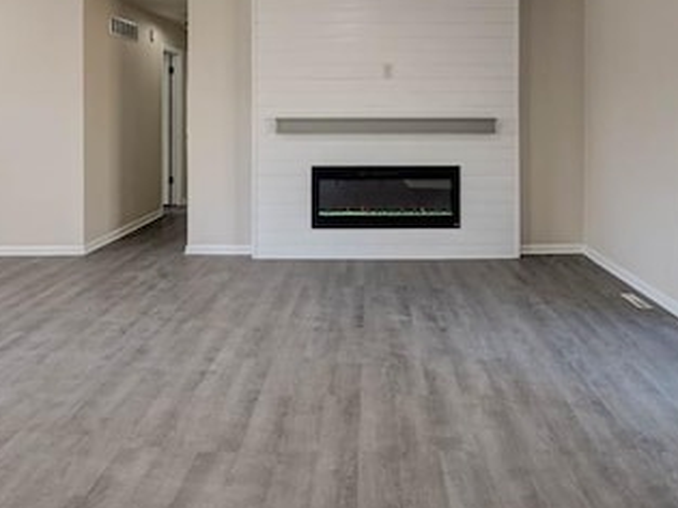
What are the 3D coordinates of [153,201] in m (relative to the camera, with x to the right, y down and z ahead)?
(-2.22, -0.66, 9.16)

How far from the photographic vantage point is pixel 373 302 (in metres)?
5.21

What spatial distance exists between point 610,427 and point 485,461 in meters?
0.62

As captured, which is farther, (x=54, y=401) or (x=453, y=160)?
(x=453, y=160)

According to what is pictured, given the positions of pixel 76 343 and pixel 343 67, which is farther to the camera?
pixel 343 67

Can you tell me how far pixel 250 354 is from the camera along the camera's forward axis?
408 cm

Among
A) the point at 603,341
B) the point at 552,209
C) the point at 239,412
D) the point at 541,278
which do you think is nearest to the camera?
the point at 239,412

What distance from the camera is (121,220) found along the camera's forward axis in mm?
8065

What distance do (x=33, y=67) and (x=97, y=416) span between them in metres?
4.72

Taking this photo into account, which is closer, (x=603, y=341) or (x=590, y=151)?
(x=603, y=341)

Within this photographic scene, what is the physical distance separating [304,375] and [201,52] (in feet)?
13.4

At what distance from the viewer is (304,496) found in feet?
8.38

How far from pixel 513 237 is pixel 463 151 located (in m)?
0.91

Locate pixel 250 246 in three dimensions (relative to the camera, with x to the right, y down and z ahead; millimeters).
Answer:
(-808, -84, 7020)

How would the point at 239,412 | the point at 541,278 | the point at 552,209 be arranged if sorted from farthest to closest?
the point at 552,209 → the point at 541,278 → the point at 239,412

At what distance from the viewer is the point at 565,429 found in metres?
3.01

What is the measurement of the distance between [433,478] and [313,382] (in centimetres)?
110

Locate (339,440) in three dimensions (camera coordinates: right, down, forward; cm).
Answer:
(1, 72, 298)

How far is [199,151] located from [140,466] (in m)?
4.54

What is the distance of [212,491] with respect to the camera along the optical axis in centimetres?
260

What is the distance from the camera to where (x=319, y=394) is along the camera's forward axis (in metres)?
3.46

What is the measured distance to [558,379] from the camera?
357cm

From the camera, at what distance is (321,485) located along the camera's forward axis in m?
2.62
